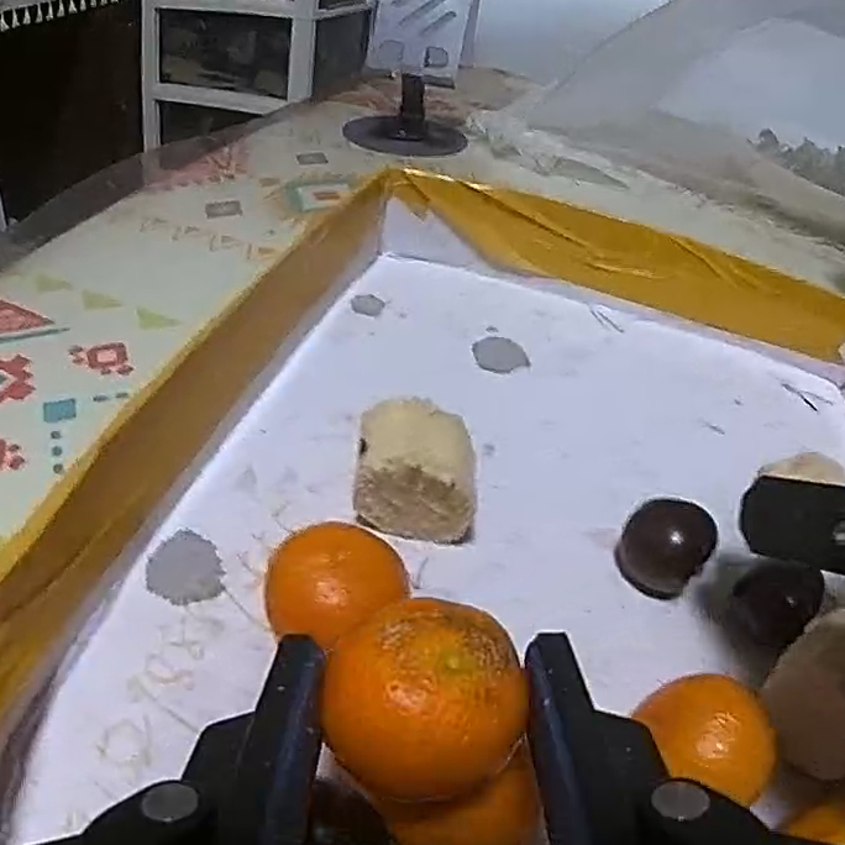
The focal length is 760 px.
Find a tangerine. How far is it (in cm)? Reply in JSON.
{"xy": [712, 733], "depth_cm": 14.2}
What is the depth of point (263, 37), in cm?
127.5
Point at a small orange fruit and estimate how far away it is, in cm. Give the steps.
Location: (334, 577)
Edge pixels: (268, 619), (385, 541)
Apparent span = sqrt((385 - 268)^2 + (619 - 541)^2) = 141 px
Physical span: about 3.3 cm
Depth = focal length * physical span / apparent span = 760 * 3.3 / 141 = 17.8 cm
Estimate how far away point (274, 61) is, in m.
1.294
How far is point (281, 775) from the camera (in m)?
0.085
